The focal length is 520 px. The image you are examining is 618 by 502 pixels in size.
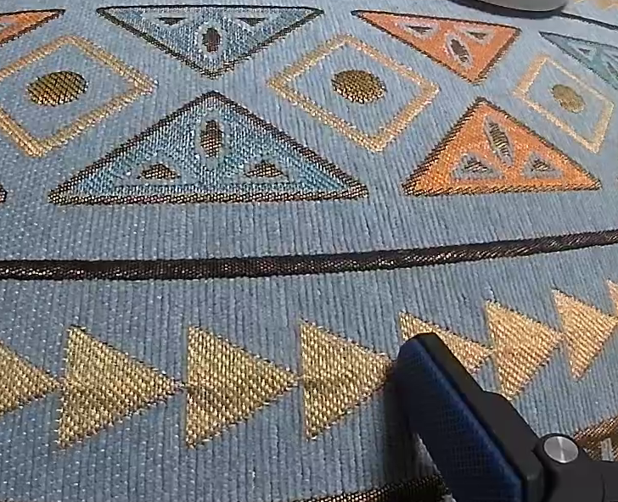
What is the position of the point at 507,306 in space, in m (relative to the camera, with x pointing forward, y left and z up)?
(0.140, -0.057, -0.017)

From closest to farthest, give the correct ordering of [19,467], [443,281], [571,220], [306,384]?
[19,467], [306,384], [443,281], [571,220]

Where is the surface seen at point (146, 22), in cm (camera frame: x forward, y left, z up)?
(16.7, 5.6, 8.2)

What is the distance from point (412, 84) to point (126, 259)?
117 mm

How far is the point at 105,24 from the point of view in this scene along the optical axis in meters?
0.16

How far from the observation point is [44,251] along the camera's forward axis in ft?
0.39

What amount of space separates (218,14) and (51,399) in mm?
145

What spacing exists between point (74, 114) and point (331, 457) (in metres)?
0.12

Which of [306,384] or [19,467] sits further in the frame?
[306,384]

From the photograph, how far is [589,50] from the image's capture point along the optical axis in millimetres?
226

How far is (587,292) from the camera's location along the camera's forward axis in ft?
0.49

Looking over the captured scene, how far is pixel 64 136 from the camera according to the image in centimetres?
13.6

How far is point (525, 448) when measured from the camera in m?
0.08

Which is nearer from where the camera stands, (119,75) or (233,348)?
(233,348)

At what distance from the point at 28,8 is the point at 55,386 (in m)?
0.14

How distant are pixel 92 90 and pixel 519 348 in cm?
14.9

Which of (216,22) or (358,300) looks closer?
(358,300)

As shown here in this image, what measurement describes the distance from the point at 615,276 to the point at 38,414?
0.570ft

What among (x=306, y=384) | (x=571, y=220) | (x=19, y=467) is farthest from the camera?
(x=571, y=220)

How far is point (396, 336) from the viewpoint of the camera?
0.13 m

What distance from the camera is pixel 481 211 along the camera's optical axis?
0.510 feet

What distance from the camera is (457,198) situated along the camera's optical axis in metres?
0.16

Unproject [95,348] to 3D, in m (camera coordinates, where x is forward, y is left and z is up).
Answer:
(0.110, 0.047, -0.023)
